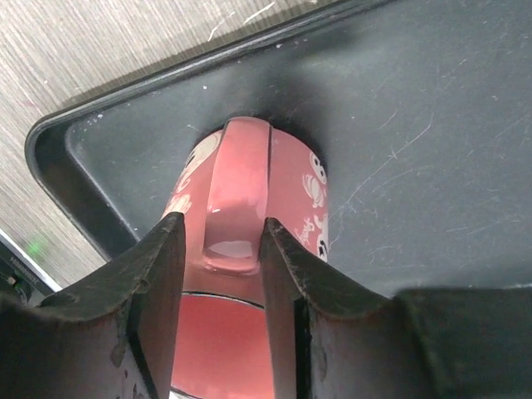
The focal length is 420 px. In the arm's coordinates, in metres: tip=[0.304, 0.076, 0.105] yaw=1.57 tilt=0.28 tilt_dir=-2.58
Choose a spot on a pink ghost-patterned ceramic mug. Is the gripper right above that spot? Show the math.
Pink ghost-patterned ceramic mug: pixel (252, 178)
Spot straight below the gripper: (227, 193)
Gap right in the image ≈ 0.008 m
Gap up in the image ≈ -0.001 m
Image right, in the arm's axes = (cos(yaw), sin(yaw)) = (cos(1.57), sin(1.57)) = (0.001, 1.000)
Image up, in the arm's axes = (-sin(yaw), cos(yaw)) = (-1.000, 0.001)
Move = gap right * image right + gap up * image up = 0.008 * (0.001, 1.000) + (-0.001) * (-1.000, 0.001) = (0.001, 0.008) m
New position = tip + move = (0.304, 0.076) + (0.001, 0.008) = (0.305, 0.084) m
Distance to move = sqrt(0.001^2 + 0.008^2) = 0.008 m
Lined up (within 0.02 m)? 0.008 < 0.02, so yes
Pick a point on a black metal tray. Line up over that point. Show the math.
Black metal tray: pixel (455, 82)
Spot straight below the gripper: (227, 193)
Gap right in the image ≈ 0.100 m
Gap up in the image ≈ 0.021 m
Image right, in the arm's axes = (cos(yaw), sin(yaw)) = (cos(1.57), sin(1.57)) = (0.001, 1.000)
Image up, in the arm's axes = (-sin(yaw), cos(yaw)) = (-1.000, 0.001)
Move = gap right * image right + gap up * image up = 0.100 * (0.001, 1.000) + 0.021 * (-1.000, 0.001) = (-0.021, 0.100) m
New position = tip + move = (0.304, 0.076) + (-0.021, 0.100) = (0.283, 0.176) m
Distance to move = sqrt((-0.021)^2 + 0.100^2) = 0.102 m
Lined up before moving (within 0.02 m)? 0.102 >= 0.02, so no
